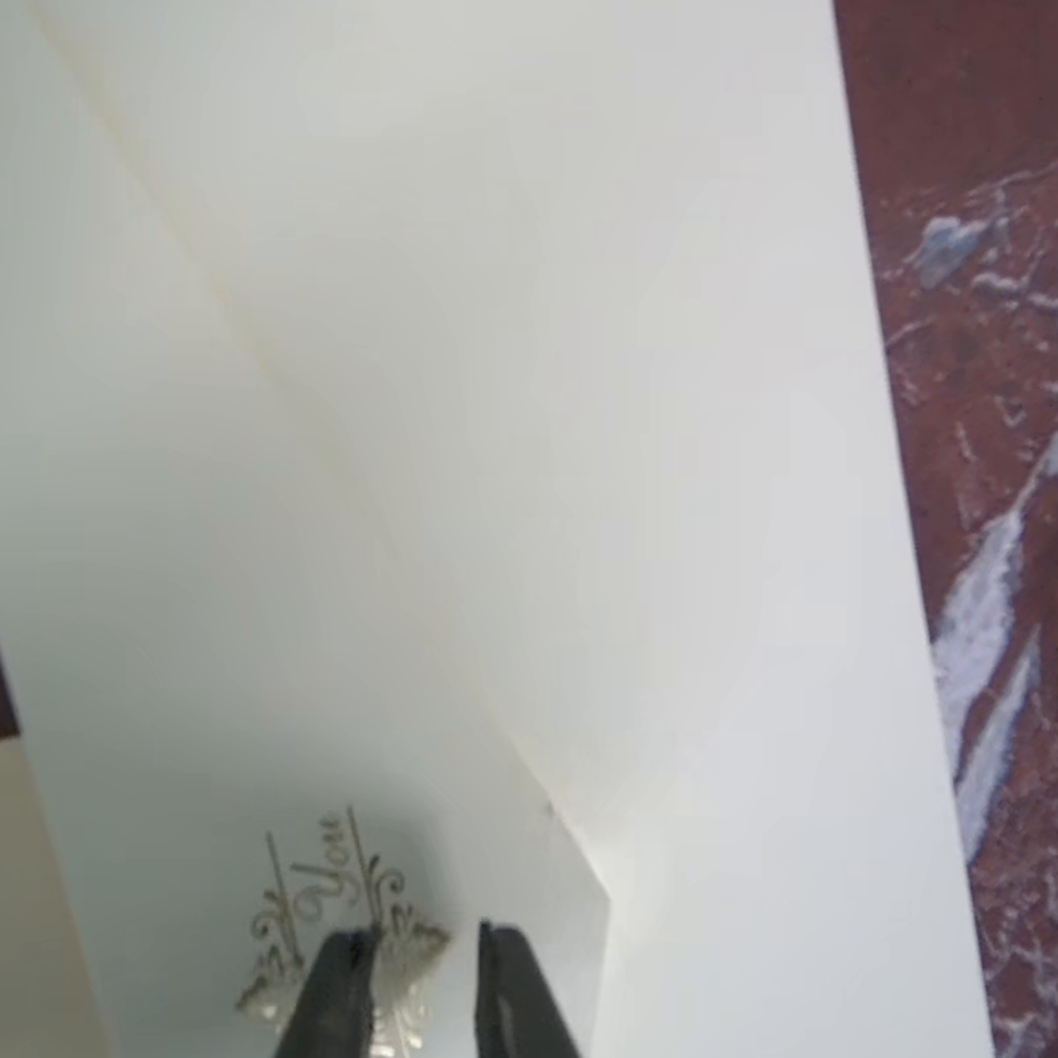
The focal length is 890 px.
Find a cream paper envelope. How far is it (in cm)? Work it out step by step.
Position in the image: (365, 203)
Edges: (11, 678), (908, 540)
Span in the image = sqrt((908 - 11)^2 + (678 - 540)^2) = 908 px
True span: about 11.2 cm
Depth = focal length * true span / span in the image = 890 * 11.2 / 908 = 11.0 cm
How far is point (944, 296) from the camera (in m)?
0.116
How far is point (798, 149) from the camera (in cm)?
11.0
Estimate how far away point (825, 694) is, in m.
0.117
